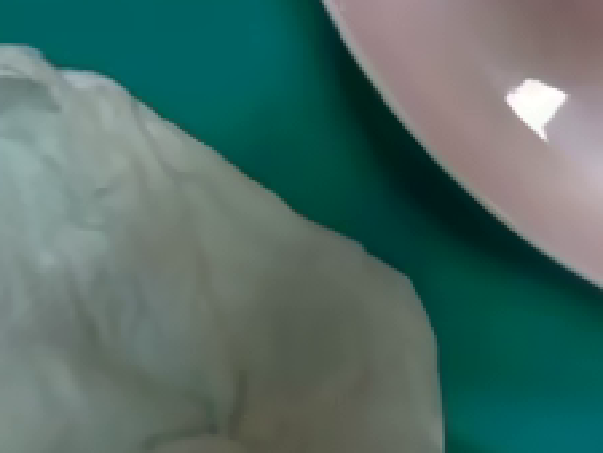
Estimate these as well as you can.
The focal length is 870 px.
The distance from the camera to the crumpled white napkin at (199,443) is 135 mm.
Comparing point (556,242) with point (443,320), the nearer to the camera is point (556,242).
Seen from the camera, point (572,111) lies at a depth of 132 mm.
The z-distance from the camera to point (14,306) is 138 mm.
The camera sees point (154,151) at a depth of 139 mm.
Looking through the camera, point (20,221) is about 139 mm away.
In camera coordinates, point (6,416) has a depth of 135 mm.
